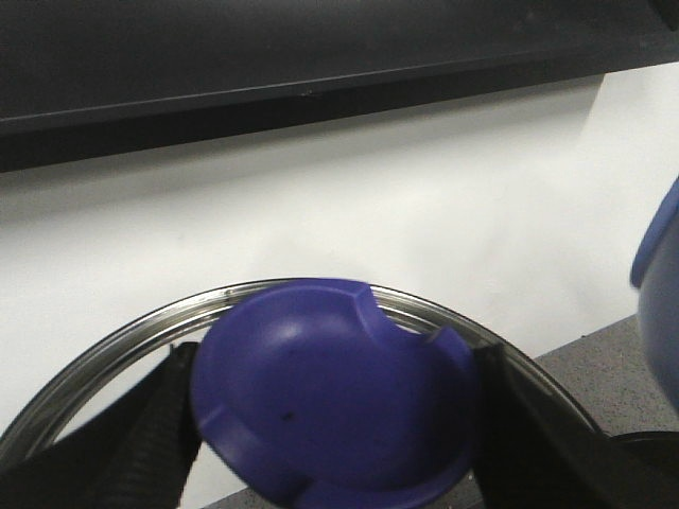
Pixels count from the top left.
(1) Depth-wise, how much farther is pixel (312, 67) than pixel (343, 491)? (in millimeters) Reply in plain English.
Solution: The difference in camera distance, pixel (312, 67) minus pixel (343, 491), is 167 mm.
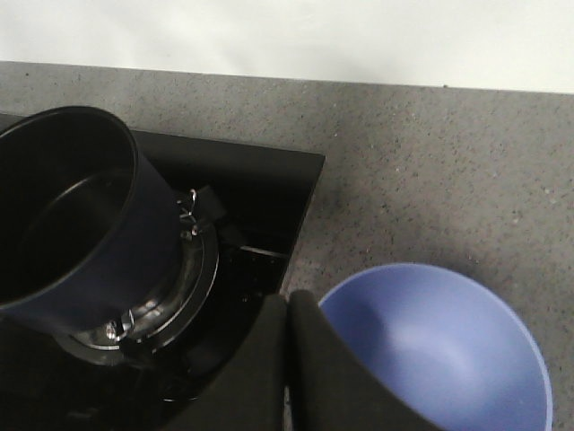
(2) Depth-wise, how much farther is pixel (317, 211) than pixel (450, 330)? (in millimeters) Reply in plain English.
Solution: The difference in camera distance, pixel (317, 211) minus pixel (450, 330), is 108 mm.
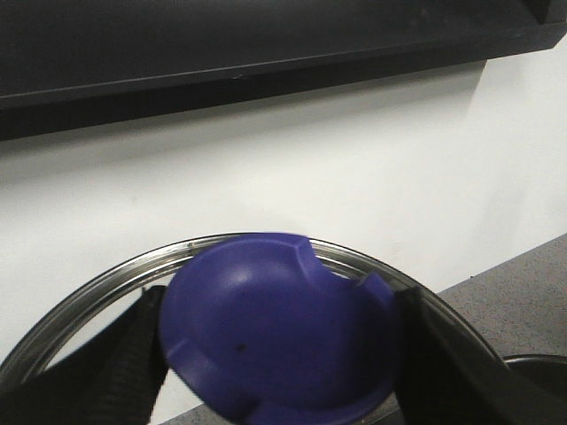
(3) Depth-wise, how much farther is pixel (268, 258) than pixel (132, 354)? (in millimeters) Reply in plain English.
Solution: The difference in camera distance, pixel (268, 258) minus pixel (132, 354), is 36 mm.
